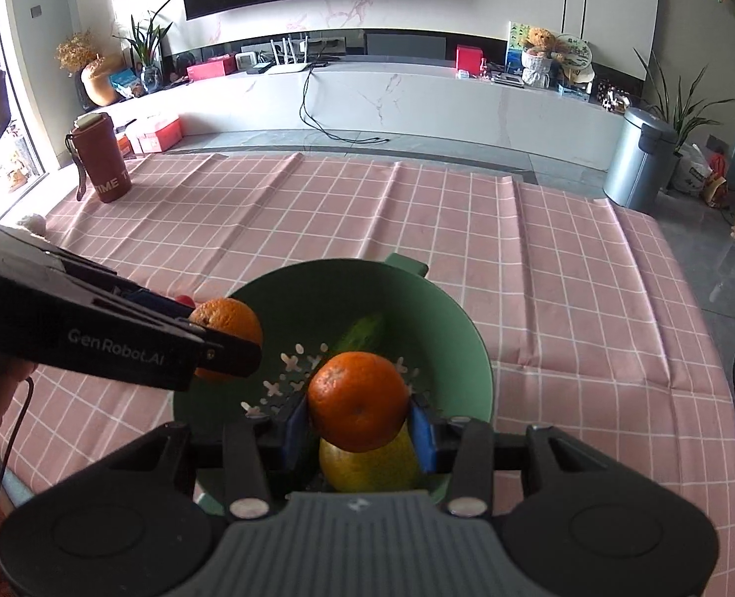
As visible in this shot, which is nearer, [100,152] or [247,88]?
[100,152]

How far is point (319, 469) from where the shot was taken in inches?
8.80

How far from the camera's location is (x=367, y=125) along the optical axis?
5.208 ft

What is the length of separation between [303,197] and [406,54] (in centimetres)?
153.9

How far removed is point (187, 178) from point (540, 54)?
153.4cm

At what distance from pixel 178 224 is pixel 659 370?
601 mm

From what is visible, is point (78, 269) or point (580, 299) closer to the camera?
point (78, 269)

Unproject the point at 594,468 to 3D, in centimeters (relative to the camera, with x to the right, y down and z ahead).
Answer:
(5.1, 3.7, 6.5)

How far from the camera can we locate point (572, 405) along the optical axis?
26.4cm

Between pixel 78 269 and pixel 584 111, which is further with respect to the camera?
pixel 584 111

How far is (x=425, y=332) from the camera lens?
266mm

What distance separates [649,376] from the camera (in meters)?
0.273

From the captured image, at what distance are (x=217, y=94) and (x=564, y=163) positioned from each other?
1715mm

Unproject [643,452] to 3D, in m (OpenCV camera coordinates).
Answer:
(0.233, 0.126, 0.227)

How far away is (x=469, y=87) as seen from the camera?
135.2 centimetres

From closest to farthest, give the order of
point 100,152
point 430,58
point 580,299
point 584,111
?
1. point 580,299
2. point 100,152
3. point 584,111
4. point 430,58

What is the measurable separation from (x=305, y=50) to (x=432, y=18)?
638 millimetres

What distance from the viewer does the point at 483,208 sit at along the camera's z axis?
0.457 meters

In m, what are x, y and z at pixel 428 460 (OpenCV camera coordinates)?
(0.017, 0.044, 0.094)

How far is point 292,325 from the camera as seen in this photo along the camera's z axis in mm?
288

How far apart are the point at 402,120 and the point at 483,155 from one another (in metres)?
0.395

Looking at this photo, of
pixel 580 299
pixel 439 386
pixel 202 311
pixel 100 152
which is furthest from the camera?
pixel 100 152

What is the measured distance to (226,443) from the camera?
78 mm
